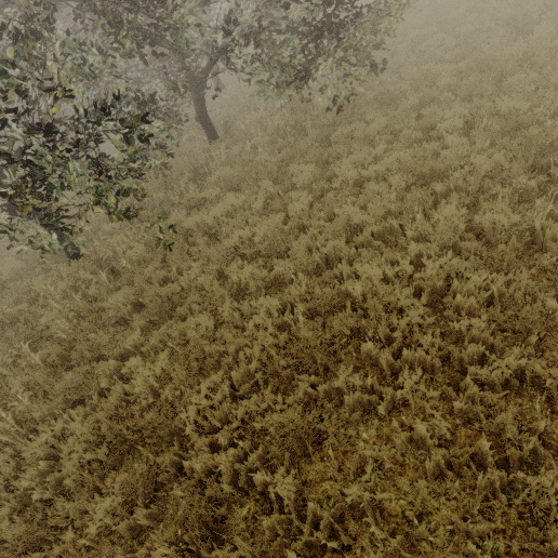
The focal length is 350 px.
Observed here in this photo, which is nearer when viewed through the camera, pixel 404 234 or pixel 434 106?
pixel 404 234

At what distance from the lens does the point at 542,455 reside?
3.18 meters

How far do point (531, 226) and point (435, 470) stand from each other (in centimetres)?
372

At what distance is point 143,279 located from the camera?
741cm

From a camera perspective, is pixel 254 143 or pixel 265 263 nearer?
pixel 265 263

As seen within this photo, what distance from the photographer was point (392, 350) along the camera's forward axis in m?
4.29

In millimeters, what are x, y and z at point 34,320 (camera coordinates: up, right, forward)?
(-932, -5507, 7435)

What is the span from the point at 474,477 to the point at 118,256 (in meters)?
7.93

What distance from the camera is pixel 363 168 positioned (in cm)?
808

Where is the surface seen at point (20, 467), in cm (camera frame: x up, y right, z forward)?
(-281, -387, 491)

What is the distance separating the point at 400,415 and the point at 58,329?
19.7 feet

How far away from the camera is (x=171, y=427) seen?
4433 millimetres

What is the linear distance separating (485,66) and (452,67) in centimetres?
140

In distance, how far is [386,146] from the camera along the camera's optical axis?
840cm

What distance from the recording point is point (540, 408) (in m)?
3.32

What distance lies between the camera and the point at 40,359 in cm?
613

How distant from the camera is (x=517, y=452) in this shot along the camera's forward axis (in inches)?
121

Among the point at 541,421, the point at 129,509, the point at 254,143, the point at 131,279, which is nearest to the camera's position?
the point at 541,421

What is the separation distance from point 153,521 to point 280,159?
27.7 ft

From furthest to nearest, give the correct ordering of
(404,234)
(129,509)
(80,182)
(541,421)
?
(404,234)
(80,182)
(129,509)
(541,421)

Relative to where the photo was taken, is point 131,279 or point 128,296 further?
point 131,279

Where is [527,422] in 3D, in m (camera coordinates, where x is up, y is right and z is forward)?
(-1.28, 2.21, 3.22)

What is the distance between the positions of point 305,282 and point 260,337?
1501mm
